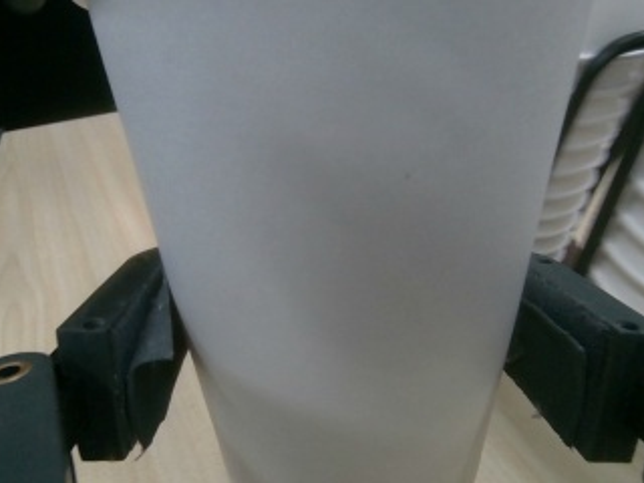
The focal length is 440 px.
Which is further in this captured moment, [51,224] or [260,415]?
[51,224]

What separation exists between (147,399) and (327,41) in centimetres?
5.6

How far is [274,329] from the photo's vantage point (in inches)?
2.36

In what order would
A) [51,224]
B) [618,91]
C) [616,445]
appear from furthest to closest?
1. [51,224]
2. [618,91]
3. [616,445]

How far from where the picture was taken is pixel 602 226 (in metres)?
0.177

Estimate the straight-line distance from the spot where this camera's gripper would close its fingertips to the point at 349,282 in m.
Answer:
0.058

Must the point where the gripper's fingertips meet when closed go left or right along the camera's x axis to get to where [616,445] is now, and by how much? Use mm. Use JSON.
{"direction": "right", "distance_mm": 42}

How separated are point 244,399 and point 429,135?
5.6 cm

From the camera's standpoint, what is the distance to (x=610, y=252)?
0.176 meters

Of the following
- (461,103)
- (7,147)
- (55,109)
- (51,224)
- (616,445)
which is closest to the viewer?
(461,103)

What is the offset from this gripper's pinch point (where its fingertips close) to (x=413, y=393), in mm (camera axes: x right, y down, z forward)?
(12, 17, -43)

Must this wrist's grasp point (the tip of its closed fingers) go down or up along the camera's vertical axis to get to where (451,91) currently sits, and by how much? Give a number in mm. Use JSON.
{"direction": "up", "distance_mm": 21}

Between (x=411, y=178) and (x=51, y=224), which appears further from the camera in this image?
(x=51, y=224)

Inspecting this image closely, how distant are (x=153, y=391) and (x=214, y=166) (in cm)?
3.9

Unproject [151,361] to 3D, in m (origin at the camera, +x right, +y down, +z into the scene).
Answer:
(-0.026, 0.018, 0.064)

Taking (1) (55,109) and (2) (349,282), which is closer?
(2) (349,282)

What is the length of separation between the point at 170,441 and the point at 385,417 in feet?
0.429

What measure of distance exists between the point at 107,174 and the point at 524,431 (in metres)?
0.338

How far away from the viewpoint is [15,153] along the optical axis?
38.3 cm

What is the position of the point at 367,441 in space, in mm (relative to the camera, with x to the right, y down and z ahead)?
(8, 34, 76)

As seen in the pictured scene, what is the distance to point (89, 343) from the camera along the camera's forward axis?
0.182 feet

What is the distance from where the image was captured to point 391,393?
0.225 feet

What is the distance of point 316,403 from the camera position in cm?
7.1

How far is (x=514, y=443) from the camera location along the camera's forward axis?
0.174m

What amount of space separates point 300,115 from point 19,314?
246mm

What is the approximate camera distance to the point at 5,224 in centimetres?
29.3

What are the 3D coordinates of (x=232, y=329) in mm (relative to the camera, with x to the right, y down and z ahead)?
(-13, 13, 63)
